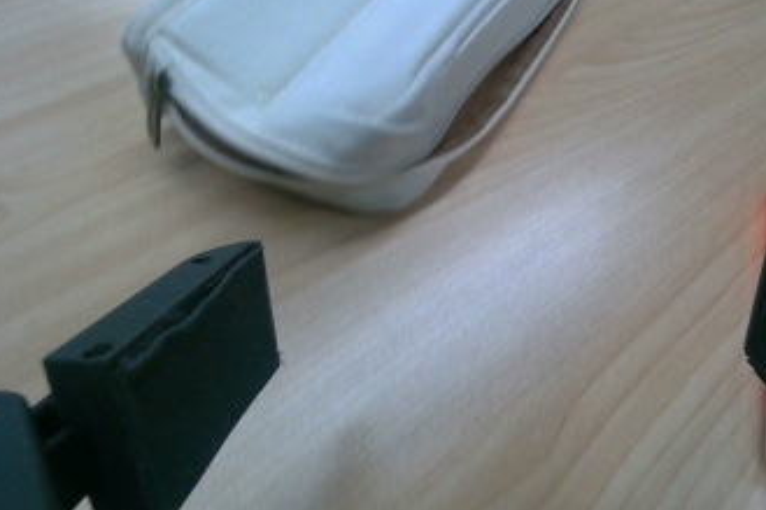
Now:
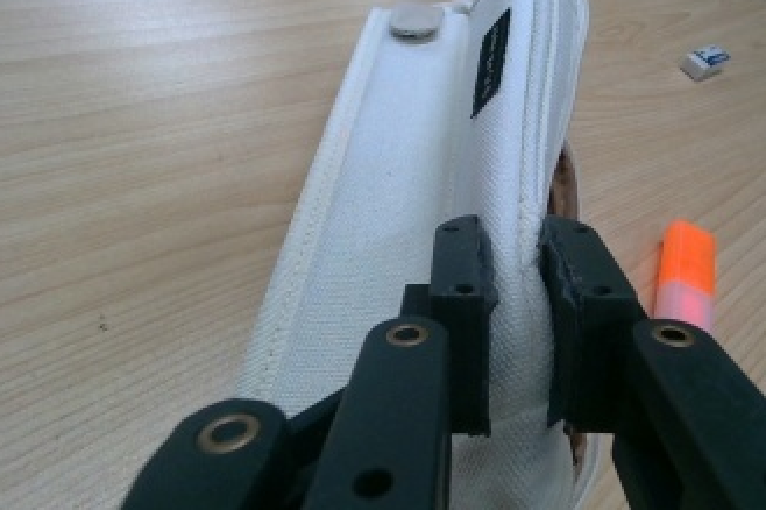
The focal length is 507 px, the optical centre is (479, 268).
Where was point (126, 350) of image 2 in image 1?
hidden
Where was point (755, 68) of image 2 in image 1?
out of view
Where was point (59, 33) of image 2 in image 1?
[77, 65]
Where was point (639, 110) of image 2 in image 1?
[727, 26]
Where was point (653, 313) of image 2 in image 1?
out of view
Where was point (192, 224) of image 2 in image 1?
hidden
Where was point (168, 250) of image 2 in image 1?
hidden
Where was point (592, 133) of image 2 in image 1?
[673, 68]
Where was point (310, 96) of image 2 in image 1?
hidden
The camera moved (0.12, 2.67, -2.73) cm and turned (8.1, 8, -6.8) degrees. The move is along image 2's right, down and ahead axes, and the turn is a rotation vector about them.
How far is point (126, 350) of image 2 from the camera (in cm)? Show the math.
Match in image 1: hidden, so can't triangulate
Estimated depth ≈ 15.5 cm
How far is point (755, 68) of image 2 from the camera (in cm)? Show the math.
Match in image 1: out of view, so can't triangulate
Estimated depth ≈ 41.0 cm
